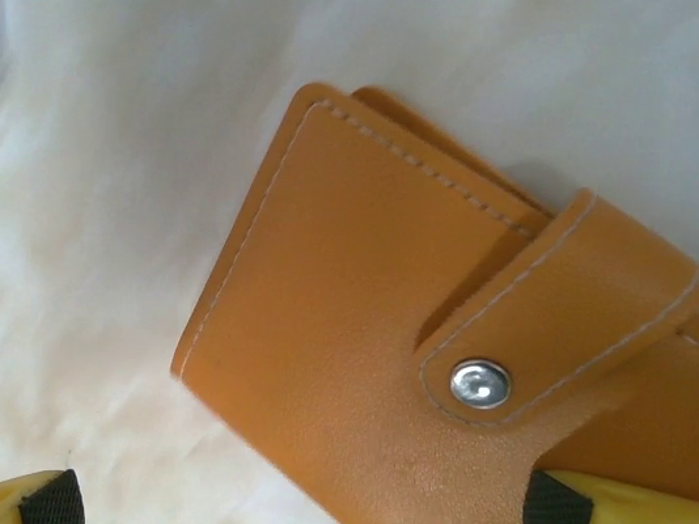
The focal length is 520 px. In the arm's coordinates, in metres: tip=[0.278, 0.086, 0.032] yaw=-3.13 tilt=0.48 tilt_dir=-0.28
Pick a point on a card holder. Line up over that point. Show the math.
Card holder: at (381, 362)
Going straight down, the gripper lands at: (346, 443)
Offset right in the picture ≈ 0.006 m
Offset up in the picture ≈ 0.020 m
Picture right, in the arm's axes = (cos(yaw), sin(yaw)) = (cos(-3.13), sin(-3.13)) = (-1.000, -0.012)
Picture up, in the arm's axes = (-sin(yaw), cos(yaw)) = (0.012, -1.000)
Move = offset right × picture right + offset up × picture up = 0.006 × (-1.000, -0.012) + 0.020 × (0.012, -1.000) = (-0.006, -0.020) m
New position = tip + move = (0.278, 0.086) + (-0.006, -0.020) = (0.272, 0.066) m
Length of the move = √((-0.006)² + (-0.020)²) = 0.021 m
Lined up before the move (within 0.02 m)? 0.021 ≥ 0.02, so no
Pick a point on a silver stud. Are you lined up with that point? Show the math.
Silver stud: at (482, 383)
Going straight down, the gripper lands at: (346, 443)
Offset right in the picture ≈ 0.025 m
Offset up in the picture ≈ 0.022 m
Picture right, in the arm's axes = (cos(yaw), sin(yaw)) = (cos(-3.13), sin(-3.13)) = (-1.000, -0.012)
Picture up, in the arm's axes = (-sin(yaw), cos(yaw)) = (0.012, -1.000)
Move = offset right × picture right + offset up × picture up = 0.025 × (-1.000, -0.012) + 0.022 × (0.012, -1.000) = (-0.025, -0.022) m
New position = tip + move = (0.278, 0.086) + (-0.025, -0.022) = (0.253, 0.064) m
Length of the move = √((-0.025)² + (-0.022)²) = 0.033 m
Lined up (within 0.02 m)? 0.033 ≥ 0.02, so no
